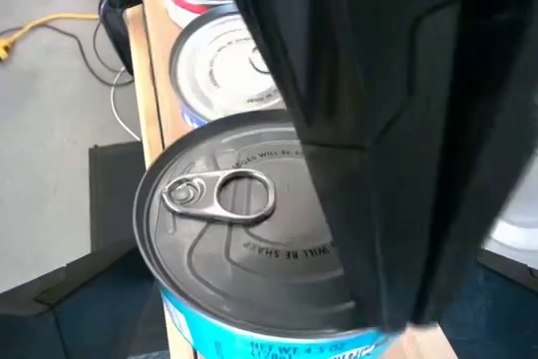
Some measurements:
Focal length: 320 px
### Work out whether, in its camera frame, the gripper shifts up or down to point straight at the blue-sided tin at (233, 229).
From the wrist cam's viewpoint, getting the tool on the blue-sided tin at (233, 229) means going up.

